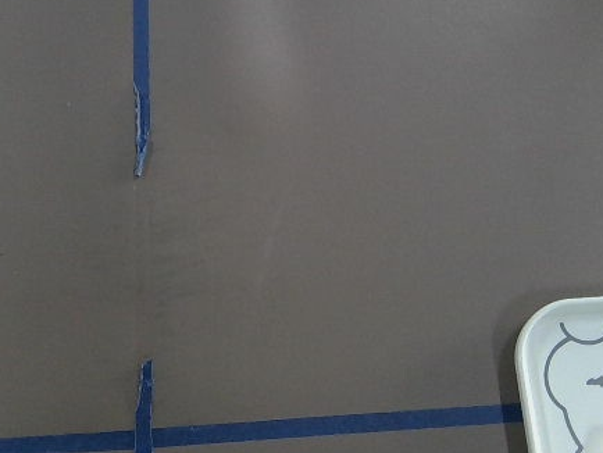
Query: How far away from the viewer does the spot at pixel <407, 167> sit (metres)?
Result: Around 0.387 m
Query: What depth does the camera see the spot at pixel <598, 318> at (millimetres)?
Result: Around 369 mm
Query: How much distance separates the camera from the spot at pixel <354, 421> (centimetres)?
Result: Around 35.2 cm
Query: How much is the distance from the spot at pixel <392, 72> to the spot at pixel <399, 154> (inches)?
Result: Around 2.1 in
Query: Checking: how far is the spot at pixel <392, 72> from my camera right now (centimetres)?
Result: Around 40.1 cm
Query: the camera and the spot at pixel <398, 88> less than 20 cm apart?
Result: No
